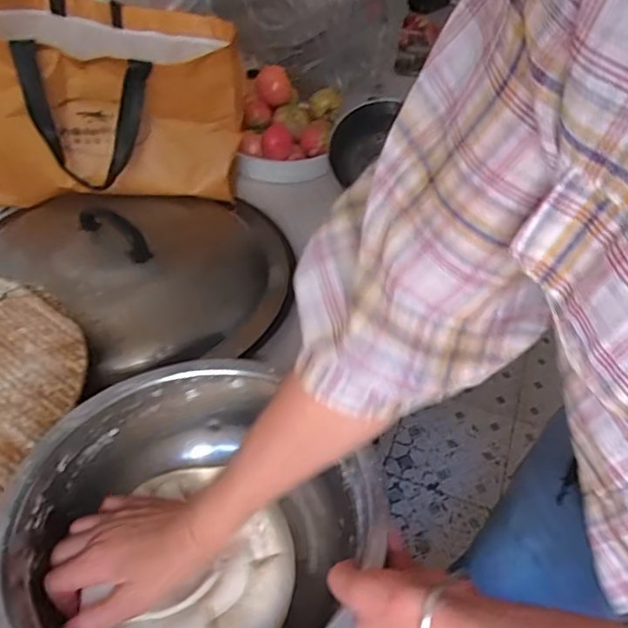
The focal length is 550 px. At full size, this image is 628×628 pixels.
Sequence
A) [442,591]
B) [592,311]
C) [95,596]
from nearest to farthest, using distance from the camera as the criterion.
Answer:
[592,311]
[442,591]
[95,596]

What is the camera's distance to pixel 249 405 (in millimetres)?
533

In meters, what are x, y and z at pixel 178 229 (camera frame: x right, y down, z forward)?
(-0.178, -0.112, 0.758)

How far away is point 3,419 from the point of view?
1.609 ft

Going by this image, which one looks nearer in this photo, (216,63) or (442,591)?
(442,591)

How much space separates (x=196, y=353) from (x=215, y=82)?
1.080 ft

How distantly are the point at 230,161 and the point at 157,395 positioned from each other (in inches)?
15.62

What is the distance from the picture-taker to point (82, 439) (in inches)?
18.74

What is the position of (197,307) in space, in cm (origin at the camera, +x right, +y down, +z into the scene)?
(-13.4, -0.7, 66.1)

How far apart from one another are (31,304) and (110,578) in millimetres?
324

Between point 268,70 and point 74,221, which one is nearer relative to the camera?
point 74,221

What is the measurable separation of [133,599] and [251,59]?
3.078 ft

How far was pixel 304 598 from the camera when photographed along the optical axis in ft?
1.517

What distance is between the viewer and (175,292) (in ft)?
2.169

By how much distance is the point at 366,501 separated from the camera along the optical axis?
1.428 ft

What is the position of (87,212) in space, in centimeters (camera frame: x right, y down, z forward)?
(-27.0, -12.1, 69.3)

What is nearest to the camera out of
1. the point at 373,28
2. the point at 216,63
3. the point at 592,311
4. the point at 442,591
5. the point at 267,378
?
the point at 592,311

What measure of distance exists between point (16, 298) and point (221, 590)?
1.268 ft

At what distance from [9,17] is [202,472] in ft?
2.124

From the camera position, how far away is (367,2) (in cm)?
100.3

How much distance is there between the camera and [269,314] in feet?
2.220

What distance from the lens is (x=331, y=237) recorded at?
29.6 cm

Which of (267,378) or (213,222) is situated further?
(213,222)
